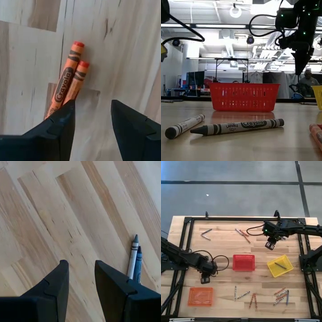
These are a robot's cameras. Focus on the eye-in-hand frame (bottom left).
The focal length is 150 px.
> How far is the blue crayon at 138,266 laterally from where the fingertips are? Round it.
10 cm right.
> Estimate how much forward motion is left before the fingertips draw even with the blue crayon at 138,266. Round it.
11 cm.
